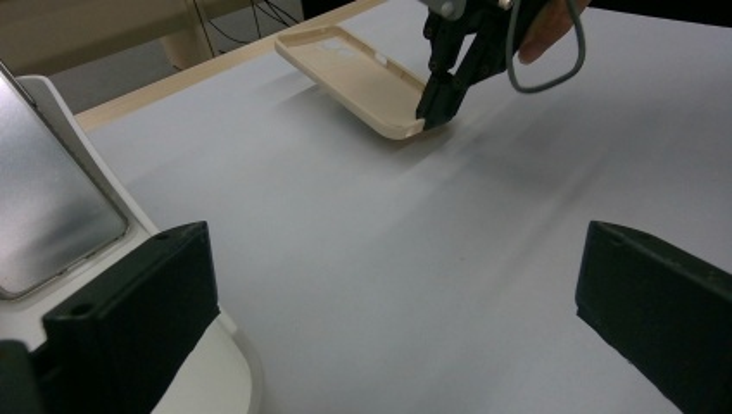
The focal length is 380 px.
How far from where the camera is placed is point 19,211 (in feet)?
0.754

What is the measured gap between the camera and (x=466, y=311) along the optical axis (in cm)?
20.6

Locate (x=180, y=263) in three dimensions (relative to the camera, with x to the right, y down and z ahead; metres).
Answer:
(-0.037, 0.011, 0.075)

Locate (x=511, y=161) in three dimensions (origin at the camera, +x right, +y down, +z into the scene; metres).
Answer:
(0.114, -0.036, 0.293)

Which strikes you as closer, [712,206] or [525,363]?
[525,363]

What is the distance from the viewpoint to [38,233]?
23.3cm

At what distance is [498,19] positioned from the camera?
0.245m

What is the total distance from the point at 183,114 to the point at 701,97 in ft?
1.601

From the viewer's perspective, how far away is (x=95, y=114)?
43.3 cm

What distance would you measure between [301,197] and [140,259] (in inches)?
8.20

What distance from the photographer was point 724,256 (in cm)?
22.2

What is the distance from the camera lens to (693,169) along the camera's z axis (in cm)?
27.4

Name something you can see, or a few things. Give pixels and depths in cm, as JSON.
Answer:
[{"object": "phone", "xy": [52, 207], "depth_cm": 23.7}, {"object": "case", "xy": [354, 78], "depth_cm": 34.6}]

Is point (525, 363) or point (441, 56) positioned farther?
point (441, 56)

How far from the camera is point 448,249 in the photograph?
237mm

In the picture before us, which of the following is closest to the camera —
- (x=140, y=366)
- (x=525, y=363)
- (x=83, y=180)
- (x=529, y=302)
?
(x=140, y=366)

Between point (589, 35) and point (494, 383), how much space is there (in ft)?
1.426

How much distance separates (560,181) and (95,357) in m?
0.287
